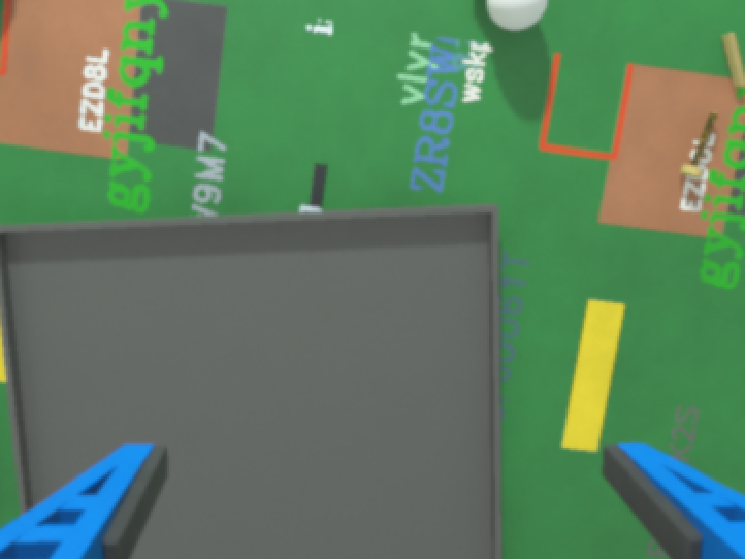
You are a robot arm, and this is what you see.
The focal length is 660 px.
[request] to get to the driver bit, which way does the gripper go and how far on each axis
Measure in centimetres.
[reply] 23.7 cm right, 9.5 cm up, 30.5 cm forward
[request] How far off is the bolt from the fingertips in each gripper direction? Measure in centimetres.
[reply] 21.6 cm right, 3.3 cm up, 30.2 cm forward
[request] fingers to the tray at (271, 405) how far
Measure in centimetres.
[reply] 33.0 cm
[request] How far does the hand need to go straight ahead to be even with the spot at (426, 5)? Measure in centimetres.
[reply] 31.1 cm
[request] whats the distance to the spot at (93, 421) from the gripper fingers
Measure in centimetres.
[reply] 36.5 cm
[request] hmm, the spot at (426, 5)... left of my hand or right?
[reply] right
